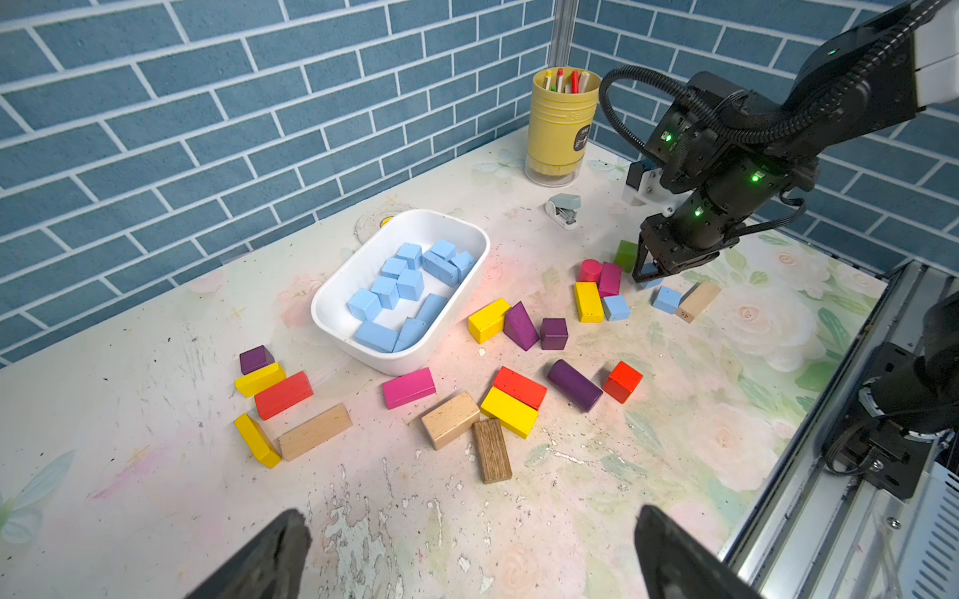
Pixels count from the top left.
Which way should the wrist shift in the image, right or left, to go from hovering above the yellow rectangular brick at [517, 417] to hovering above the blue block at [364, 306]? Left.
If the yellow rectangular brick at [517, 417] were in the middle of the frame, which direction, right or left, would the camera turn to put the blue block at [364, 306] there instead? Left.
